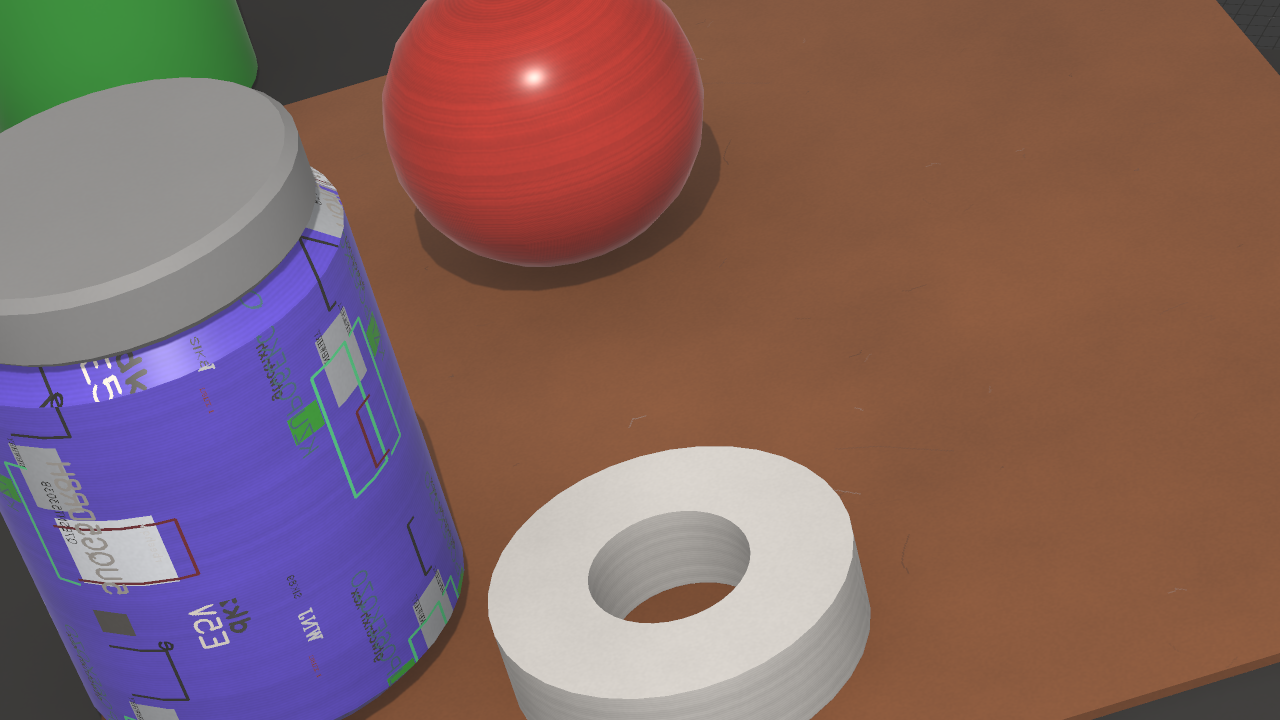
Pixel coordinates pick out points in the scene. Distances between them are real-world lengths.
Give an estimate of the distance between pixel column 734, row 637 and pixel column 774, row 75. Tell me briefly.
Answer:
That's roughly 0.234 meters.
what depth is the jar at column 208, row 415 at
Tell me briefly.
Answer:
Looks like 0.466 meters.
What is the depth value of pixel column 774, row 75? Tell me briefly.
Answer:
That's 0.681 meters.
